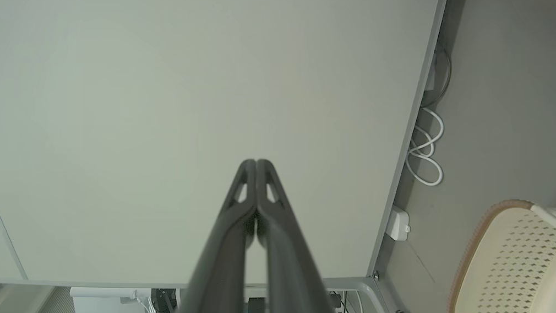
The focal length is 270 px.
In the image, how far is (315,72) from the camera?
64.1cm

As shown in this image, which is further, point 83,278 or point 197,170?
point 83,278

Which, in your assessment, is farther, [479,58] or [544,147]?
[479,58]

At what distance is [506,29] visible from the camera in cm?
53.3

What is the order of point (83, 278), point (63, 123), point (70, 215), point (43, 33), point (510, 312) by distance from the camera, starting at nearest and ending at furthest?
1. point (510, 312)
2. point (43, 33)
3. point (63, 123)
4. point (70, 215)
5. point (83, 278)

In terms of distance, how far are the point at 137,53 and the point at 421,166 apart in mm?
799

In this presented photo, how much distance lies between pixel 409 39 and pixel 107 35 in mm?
680

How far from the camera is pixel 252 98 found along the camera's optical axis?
0.649m

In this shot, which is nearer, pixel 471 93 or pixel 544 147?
pixel 544 147

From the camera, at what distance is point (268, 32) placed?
0.591 metres

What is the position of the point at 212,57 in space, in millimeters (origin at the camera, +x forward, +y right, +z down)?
(597, -150, -225)

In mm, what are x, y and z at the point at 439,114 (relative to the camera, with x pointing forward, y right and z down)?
(729, 421, -110)

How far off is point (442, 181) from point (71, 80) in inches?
36.88

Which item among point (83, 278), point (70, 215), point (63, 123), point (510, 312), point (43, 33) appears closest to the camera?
point (510, 312)

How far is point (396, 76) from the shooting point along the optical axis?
2.193 feet

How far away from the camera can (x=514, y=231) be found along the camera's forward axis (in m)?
0.407

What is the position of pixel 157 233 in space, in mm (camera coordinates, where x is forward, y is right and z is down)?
(791, -366, 232)

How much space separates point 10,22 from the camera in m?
0.507

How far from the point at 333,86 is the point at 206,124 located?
0.327 m

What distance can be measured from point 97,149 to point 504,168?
912 mm

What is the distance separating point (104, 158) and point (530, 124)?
921 mm

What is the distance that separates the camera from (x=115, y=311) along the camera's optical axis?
0.969m

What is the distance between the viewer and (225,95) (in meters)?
0.637
